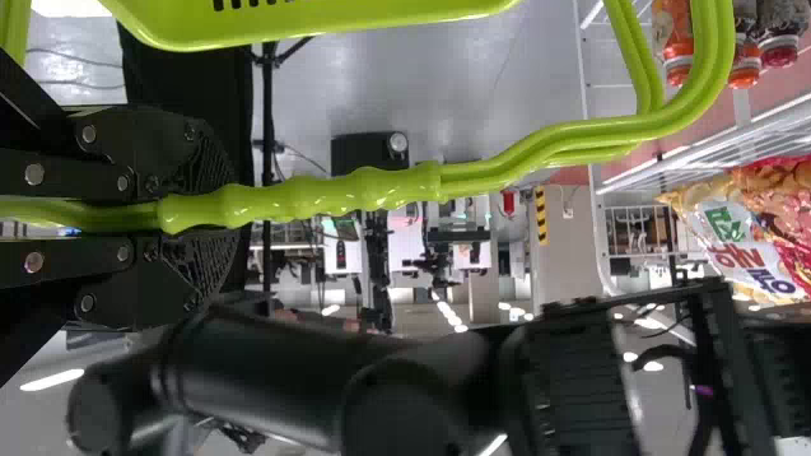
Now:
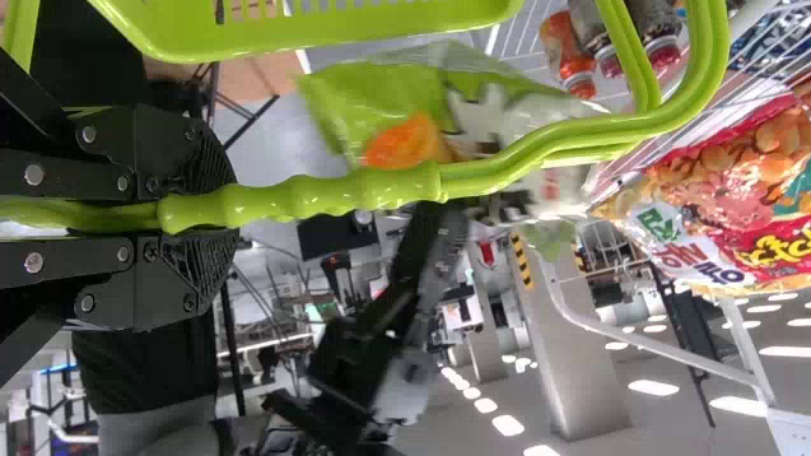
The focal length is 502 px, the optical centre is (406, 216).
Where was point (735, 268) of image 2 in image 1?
[790, 280]
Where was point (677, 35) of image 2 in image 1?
[800, 35]
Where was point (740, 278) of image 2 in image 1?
[790, 290]
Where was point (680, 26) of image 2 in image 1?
[806, 27]
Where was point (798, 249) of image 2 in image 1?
out of view
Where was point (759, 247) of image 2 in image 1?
out of view
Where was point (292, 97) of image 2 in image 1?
hidden
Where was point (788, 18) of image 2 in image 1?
out of view
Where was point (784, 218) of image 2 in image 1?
out of view
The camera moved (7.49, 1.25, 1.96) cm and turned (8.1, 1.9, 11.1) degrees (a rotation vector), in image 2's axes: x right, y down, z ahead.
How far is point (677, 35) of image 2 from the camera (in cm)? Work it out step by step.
Match in image 1: (800, 35)
Lens distortion: small
Corrected for the turn = (800, 35) rotated by (-8.1, -1.9, -11.1) degrees = (724, 50)
Parallax in x = 724 − 677 = 47 px
Pixels from centre = 724 − 406 = 318 px
Depth = (focal length × move right − pixels from centre × move ahead) / parallax = (502 × 7.49 − 318 × 1.96) / 47 = (3759.98 − 623.28) / 47 = 3136.7 / 47 = 66.7 cm
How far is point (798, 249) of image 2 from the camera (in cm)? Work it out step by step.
Match in image 1: out of view, so can't triangulate
Depth ≈ 53.2 cm
